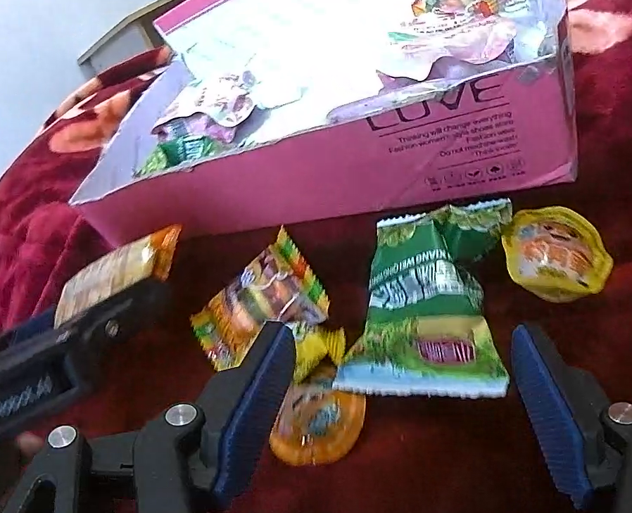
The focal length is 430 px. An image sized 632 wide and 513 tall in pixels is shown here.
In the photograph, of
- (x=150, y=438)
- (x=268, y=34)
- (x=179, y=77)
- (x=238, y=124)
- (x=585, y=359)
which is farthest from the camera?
(x=179, y=77)

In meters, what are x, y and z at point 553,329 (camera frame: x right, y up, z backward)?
(0.068, -0.023, -0.112)

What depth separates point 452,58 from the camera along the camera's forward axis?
0.159 m

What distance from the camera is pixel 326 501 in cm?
11.7

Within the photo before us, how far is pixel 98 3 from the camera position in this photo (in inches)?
57.68

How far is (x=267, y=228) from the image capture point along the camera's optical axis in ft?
0.658

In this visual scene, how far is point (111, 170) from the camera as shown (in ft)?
0.902

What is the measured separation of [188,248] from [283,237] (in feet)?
0.239

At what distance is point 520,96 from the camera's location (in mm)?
113

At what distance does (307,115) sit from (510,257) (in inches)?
6.61

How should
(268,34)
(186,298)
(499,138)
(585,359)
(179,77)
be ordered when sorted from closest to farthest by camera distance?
(585,359) < (499,138) < (186,298) < (268,34) < (179,77)

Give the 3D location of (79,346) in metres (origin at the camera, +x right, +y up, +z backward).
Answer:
(-0.071, -0.027, -0.113)

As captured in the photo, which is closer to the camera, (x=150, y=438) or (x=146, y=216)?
(x=150, y=438)

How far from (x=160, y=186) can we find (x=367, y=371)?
0.417 feet

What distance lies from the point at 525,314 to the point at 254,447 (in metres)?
0.086

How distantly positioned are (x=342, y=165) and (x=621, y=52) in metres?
0.139

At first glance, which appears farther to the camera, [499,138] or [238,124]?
[238,124]

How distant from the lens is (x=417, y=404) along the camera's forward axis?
123mm

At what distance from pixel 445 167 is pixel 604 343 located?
79 mm

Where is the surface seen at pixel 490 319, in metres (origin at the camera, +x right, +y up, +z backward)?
(0.053, -0.020, -0.124)

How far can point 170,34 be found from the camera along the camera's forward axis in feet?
1.013

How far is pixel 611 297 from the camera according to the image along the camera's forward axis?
0.345ft

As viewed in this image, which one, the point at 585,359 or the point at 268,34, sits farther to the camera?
the point at 268,34
